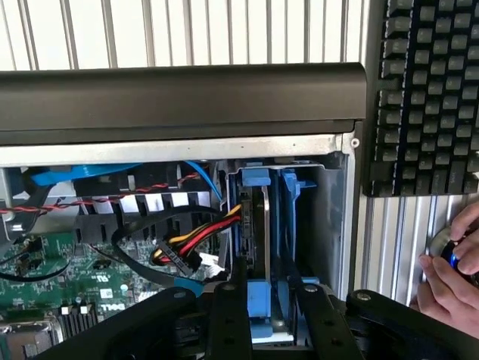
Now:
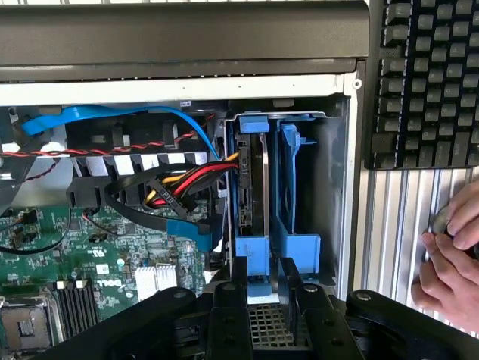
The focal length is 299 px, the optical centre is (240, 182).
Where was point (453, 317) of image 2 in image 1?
hidden
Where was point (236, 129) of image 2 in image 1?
[238, 180]
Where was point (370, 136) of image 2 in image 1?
[368, 165]
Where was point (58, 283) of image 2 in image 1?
[63, 308]
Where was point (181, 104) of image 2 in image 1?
hidden
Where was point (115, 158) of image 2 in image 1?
[120, 199]
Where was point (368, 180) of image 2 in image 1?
[366, 207]
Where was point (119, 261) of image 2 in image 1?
[122, 286]
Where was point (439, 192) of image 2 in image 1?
[436, 216]
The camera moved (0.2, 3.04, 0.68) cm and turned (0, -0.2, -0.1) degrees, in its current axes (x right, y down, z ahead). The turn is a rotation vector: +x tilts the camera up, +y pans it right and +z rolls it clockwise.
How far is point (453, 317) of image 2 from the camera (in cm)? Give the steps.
Match in image 1: hidden, so can't triangulate
Depth ≈ 34.6 cm
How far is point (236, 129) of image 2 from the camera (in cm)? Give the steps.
Match in image 1: (238, 180)
Lens distortion: small
With the camera's turn undone = (238, 180) rotated by (0, 0.2, 0.1) degrees = (239, 180)
Parallax in y = 180 - 129 = 51 px
Pixels from centre = 180 - 182 = -2 px
Depth = (focal length · move down - pixels from centre · move ahead) / parallax = (299 · 3.04 - (-2) · 0.68) / 51 = (908.96 - (-1.36)) / 51 = 910.32 / 51 = 17.8 cm
